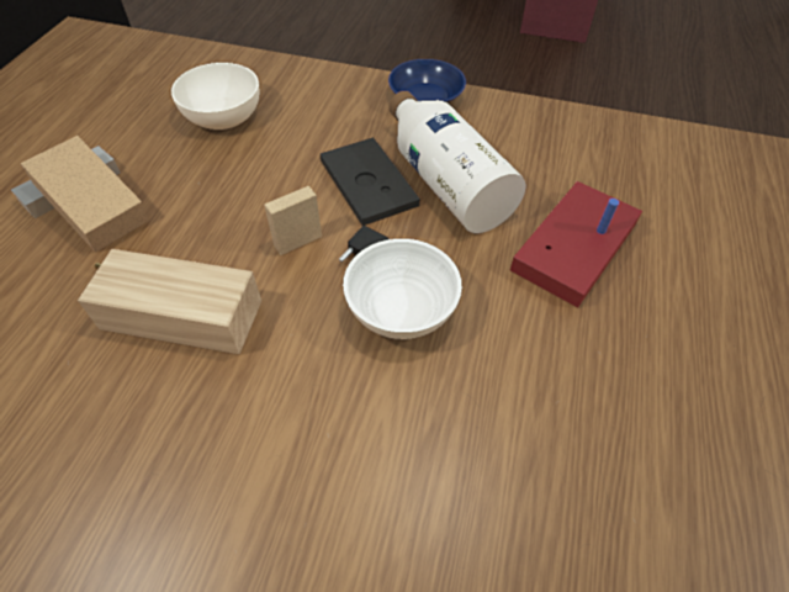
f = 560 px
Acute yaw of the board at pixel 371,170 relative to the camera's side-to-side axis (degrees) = 63
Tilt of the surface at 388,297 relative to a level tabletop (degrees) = 0
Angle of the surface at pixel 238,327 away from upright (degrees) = 0
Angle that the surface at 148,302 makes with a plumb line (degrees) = 90
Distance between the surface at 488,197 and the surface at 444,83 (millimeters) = 244
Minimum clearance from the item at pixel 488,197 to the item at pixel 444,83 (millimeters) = 12
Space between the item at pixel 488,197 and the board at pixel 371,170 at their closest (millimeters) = 13
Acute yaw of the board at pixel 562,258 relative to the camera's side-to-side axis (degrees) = 53
